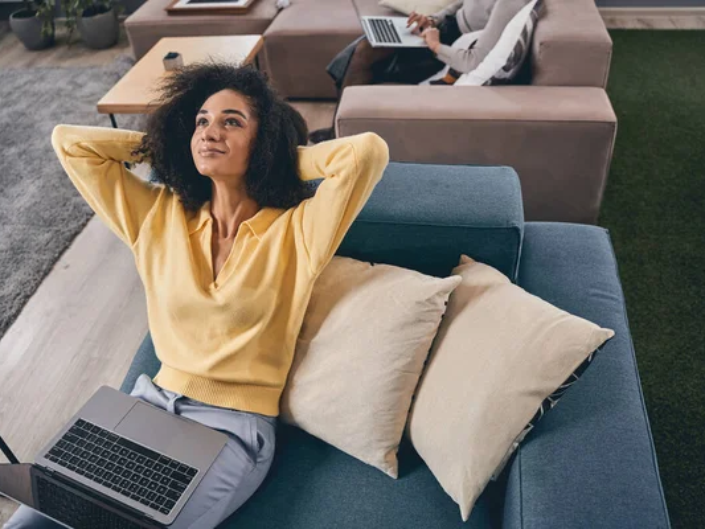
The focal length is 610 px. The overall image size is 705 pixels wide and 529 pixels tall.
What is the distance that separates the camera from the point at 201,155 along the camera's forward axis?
1.25 meters

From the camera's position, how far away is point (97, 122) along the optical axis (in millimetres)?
3243

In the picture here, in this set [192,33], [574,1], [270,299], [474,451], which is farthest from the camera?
[192,33]

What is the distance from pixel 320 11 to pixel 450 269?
2.38 metres

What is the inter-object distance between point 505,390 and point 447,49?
1666mm

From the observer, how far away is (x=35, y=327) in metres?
2.10

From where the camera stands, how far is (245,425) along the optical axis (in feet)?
3.99

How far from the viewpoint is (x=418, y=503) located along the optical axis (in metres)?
1.13

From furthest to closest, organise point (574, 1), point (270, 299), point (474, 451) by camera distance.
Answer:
point (574, 1), point (270, 299), point (474, 451)

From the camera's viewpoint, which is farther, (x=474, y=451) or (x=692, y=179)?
(x=692, y=179)

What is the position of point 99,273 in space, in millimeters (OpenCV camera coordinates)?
(-973, 33, 2310)

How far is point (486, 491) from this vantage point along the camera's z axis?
1.15 m

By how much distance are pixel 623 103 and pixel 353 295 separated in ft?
8.06

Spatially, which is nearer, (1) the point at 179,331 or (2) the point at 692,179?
(1) the point at 179,331

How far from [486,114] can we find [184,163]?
1.05m

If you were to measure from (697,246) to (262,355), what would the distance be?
67.8 inches

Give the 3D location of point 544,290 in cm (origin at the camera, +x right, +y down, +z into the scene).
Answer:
(42, 6, 133)

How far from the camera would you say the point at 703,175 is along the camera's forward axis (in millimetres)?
2547

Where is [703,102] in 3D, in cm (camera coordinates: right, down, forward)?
(174, -81, 306)

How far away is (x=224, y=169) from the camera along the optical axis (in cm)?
126

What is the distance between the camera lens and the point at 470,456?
105 centimetres

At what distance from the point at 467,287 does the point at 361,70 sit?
5.44 ft

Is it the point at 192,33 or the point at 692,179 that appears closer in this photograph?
the point at 692,179
